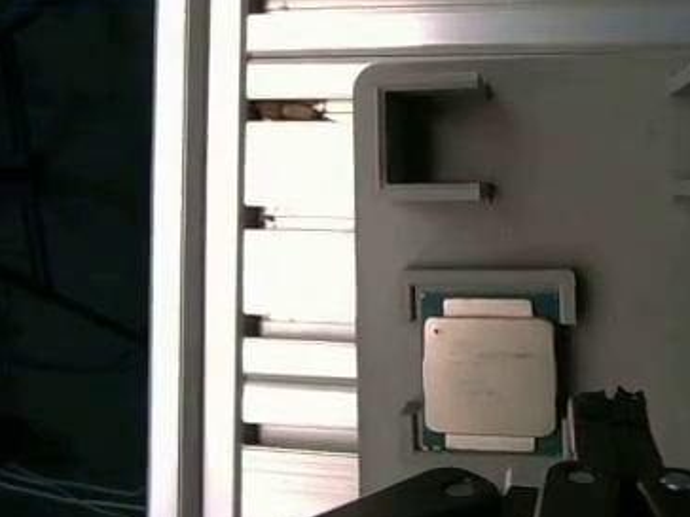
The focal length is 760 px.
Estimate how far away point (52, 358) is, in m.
1.18
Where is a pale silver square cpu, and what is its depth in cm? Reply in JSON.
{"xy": [488, 366], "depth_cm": 23.2}
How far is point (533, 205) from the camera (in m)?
0.24
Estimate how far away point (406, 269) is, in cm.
24.6
